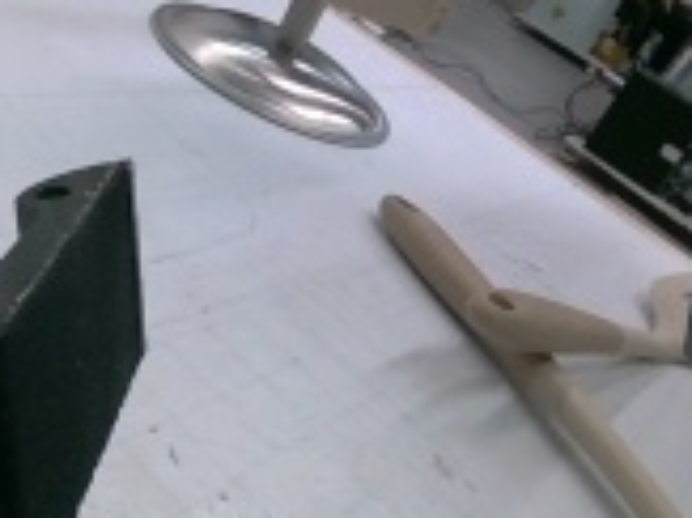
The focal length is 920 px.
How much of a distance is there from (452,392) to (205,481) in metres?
0.120

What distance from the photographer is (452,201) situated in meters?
0.494

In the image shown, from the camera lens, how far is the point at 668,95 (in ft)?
9.998

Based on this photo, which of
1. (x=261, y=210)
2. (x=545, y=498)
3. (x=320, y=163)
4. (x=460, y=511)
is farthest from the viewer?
(x=320, y=163)

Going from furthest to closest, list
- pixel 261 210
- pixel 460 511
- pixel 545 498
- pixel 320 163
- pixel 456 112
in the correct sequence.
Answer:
pixel 456 112, pixel 320 163, pixel 261 210, pixel 545 498, pixel 460 511

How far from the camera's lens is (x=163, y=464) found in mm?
234

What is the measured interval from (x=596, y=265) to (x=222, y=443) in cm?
32.7

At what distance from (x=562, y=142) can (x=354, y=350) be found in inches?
122.80

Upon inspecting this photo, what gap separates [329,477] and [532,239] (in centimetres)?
27.7

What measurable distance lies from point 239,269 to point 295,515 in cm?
10.9

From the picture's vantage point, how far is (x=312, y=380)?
11.65 inches

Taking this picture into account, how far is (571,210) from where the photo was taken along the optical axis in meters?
0.589

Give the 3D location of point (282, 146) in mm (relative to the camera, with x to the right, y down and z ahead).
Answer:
(-31, -54, 440)

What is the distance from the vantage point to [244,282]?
0.323m

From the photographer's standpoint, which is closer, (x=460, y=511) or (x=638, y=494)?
(x=460, y=511)

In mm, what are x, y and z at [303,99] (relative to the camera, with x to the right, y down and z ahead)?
(-23, -86, 489)

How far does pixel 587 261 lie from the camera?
1.707 feet

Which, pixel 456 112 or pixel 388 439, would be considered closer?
pixel 388 439

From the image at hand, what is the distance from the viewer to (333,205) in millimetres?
411

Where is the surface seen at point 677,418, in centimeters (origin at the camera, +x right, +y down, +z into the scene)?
(14.2, 6.8, 40.5)

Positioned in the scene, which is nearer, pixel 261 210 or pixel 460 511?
pixel 460 511

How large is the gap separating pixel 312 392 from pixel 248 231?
8.6cm

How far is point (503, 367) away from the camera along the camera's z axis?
363 mm
